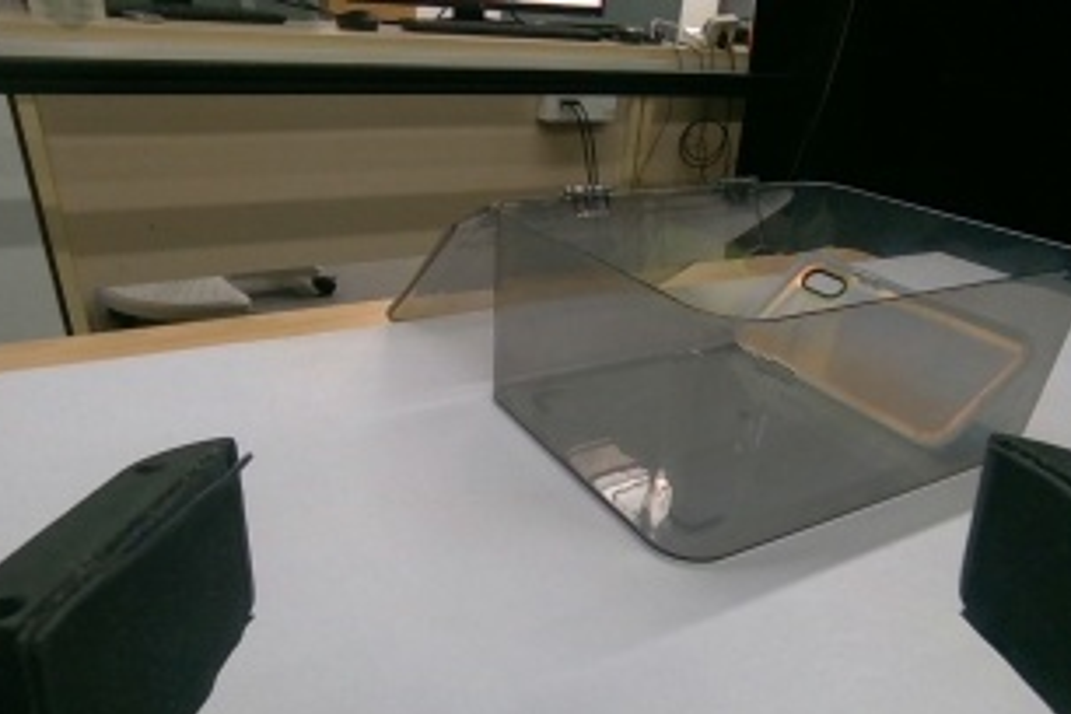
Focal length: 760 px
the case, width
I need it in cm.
26.1 centimetres
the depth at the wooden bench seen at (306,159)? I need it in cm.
138.8 centimetres
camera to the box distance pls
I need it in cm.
25.2 centimetres
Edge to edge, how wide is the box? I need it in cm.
26.0 centimetres
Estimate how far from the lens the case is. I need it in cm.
27.7 centimetres
